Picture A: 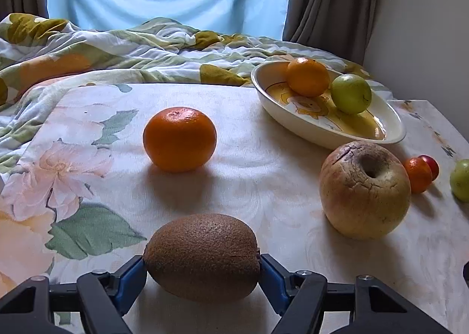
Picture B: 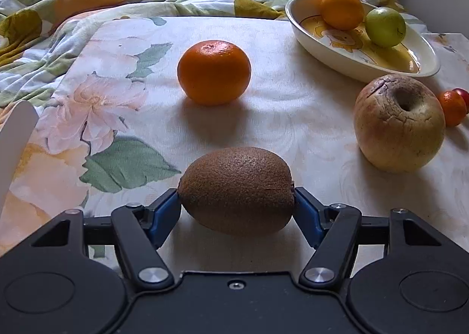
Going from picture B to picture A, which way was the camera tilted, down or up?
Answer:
Up
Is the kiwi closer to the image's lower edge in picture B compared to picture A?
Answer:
No
